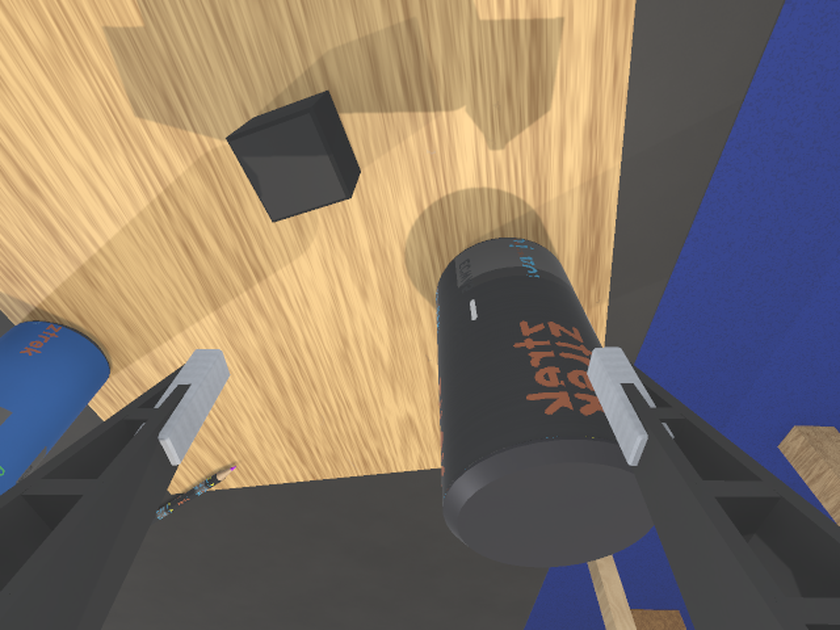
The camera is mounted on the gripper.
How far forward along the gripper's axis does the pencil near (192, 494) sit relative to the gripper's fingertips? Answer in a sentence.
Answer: The forward offset of the pencil near (192, 494) from the gripper's fingertips along the tool axis is 11.5 centimeters.
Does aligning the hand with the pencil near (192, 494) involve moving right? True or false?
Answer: False.
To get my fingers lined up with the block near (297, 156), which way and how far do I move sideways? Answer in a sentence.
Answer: Measured left/right from the fingertips, the block near (297, 156) sits 4.1 centimeters left.
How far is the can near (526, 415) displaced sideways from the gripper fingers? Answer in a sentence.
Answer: The left-right offset of the can near (526, 415) with respect to the end effector is 3.3 centimeters right.
